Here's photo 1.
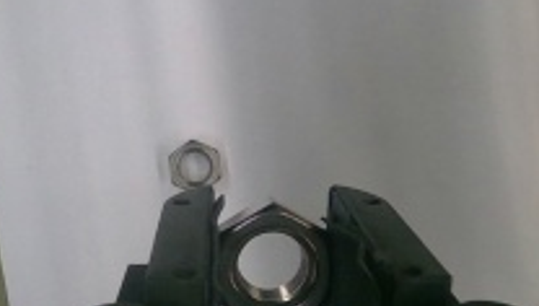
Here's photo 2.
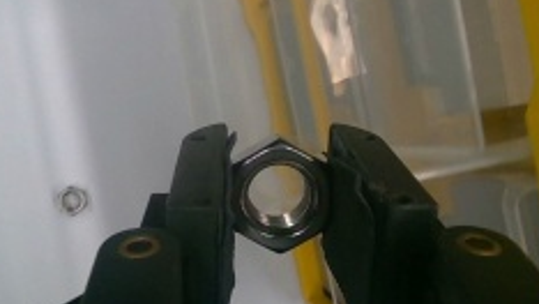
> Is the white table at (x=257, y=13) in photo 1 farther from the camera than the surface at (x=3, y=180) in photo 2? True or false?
false
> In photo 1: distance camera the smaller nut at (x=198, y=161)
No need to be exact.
240 millimeters
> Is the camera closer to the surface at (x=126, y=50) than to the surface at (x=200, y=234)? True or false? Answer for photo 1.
false
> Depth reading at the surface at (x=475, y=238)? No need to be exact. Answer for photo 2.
77 millimeters
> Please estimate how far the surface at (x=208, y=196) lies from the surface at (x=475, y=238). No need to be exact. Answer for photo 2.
41 millimeters
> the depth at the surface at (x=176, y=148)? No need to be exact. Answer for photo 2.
411 millimeters
